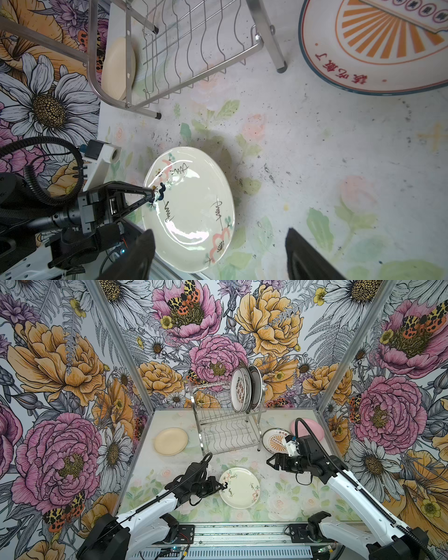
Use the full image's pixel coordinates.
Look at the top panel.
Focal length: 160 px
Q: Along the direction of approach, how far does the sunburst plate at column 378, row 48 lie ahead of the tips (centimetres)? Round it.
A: 15 centimetres
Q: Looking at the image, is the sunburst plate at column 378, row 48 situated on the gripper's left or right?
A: right
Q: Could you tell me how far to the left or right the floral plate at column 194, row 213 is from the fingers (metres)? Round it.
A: left 0.05 metres
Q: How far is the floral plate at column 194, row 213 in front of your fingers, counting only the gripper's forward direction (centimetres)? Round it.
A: 17 centimetres
